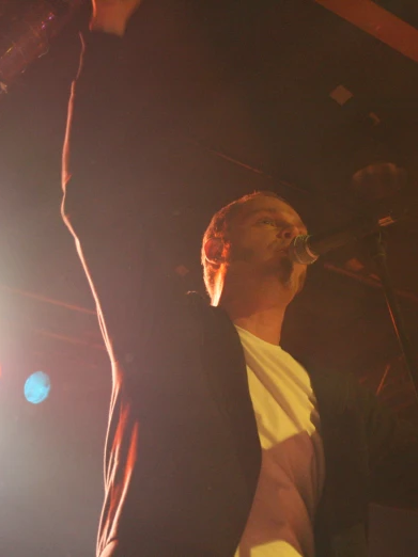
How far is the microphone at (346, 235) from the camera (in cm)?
147.9
